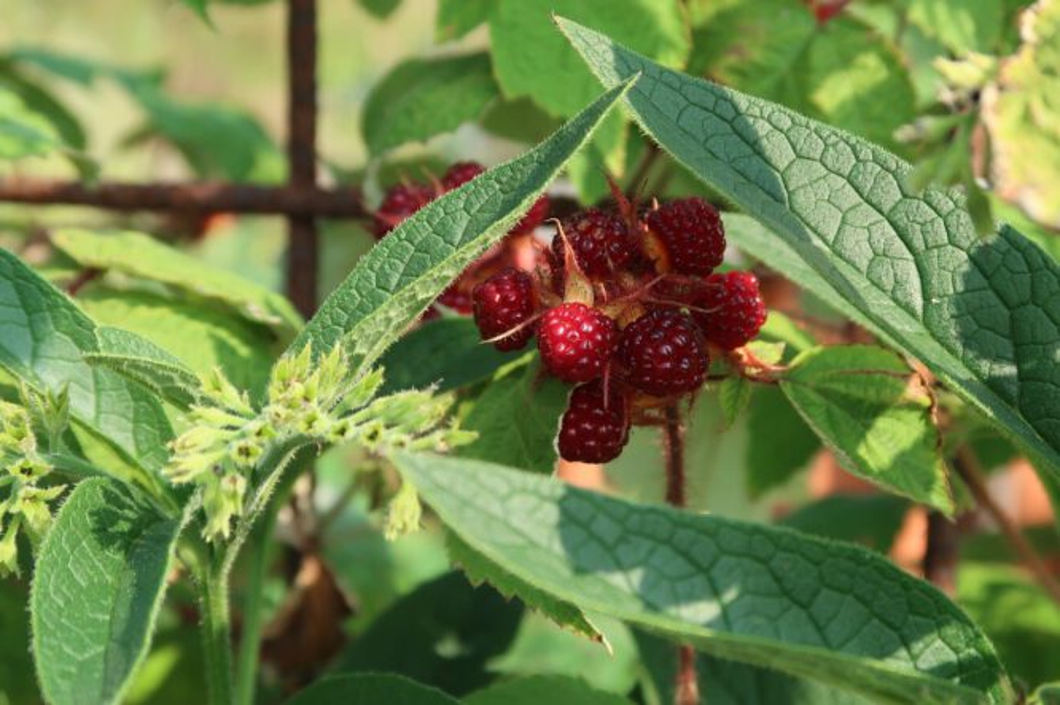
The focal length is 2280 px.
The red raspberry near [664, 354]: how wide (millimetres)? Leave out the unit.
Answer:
12
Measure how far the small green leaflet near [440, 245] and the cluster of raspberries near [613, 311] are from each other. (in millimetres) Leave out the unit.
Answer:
37
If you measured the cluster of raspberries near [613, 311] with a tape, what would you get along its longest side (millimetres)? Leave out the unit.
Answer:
53
